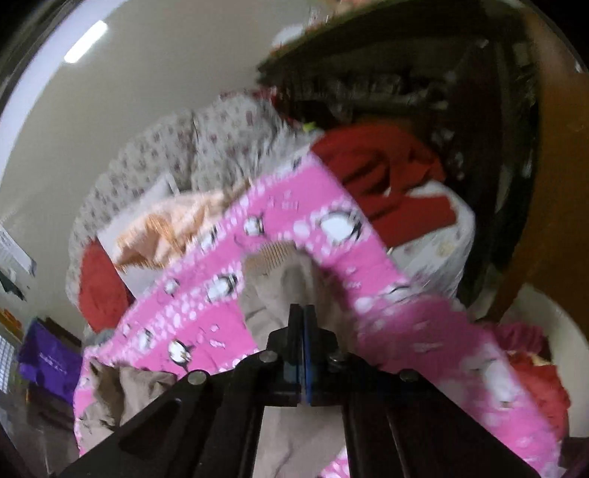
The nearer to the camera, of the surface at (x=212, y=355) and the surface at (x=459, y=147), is the surface at (x=212, y=355).
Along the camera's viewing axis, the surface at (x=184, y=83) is 710mm out.
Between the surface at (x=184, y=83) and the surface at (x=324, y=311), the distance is 1012mm.
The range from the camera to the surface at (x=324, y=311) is 181mm.
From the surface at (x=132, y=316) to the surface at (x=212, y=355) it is 300mm.
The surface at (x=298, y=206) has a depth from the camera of 307mm.
